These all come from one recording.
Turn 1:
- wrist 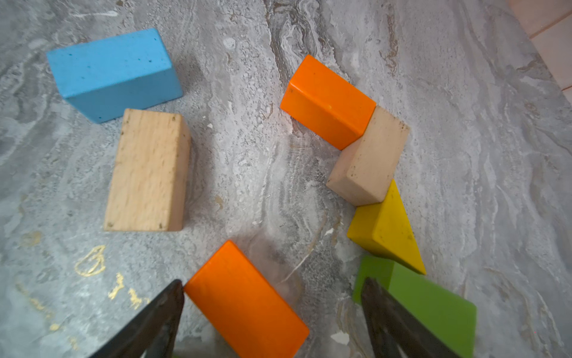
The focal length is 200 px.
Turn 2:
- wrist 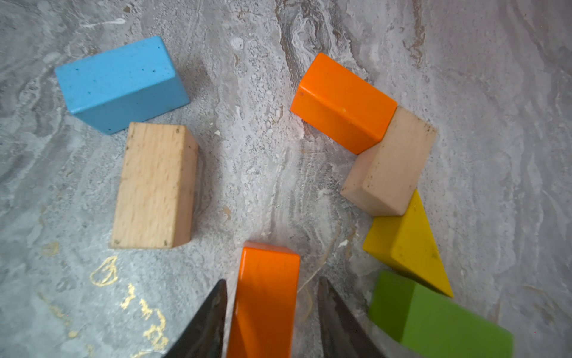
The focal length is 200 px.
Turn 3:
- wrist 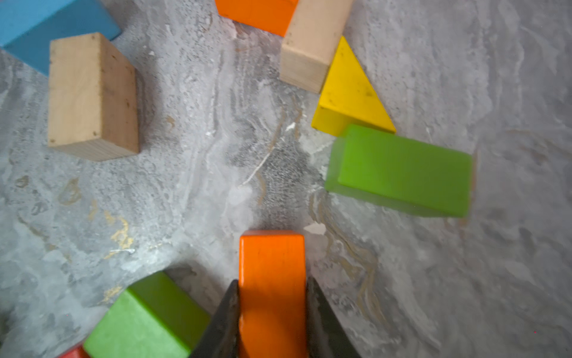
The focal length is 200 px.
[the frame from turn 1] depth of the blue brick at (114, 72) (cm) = 11
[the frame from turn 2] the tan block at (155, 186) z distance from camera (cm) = 10
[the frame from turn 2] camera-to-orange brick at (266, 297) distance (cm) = 8
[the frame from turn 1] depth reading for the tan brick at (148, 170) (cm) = 10
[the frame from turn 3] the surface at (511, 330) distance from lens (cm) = 11
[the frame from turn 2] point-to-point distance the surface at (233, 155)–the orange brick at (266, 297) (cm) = 8
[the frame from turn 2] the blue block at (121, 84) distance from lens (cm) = 11
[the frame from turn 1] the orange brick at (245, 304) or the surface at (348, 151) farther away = surface at (348, 151)
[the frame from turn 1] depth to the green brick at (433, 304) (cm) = 12
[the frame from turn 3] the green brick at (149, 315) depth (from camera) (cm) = 9
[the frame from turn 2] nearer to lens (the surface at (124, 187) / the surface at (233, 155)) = surface at (124, 187)
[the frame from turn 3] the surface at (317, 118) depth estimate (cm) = 12
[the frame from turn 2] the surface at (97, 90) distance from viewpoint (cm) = 11
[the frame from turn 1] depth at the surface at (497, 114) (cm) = 21
